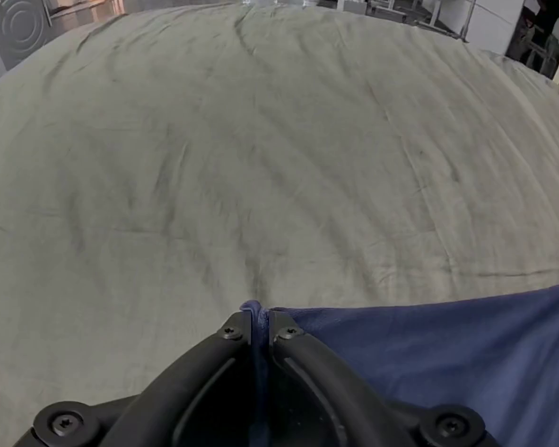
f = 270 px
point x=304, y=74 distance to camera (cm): 31.6
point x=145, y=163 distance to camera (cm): 21.0
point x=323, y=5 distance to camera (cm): 254.9
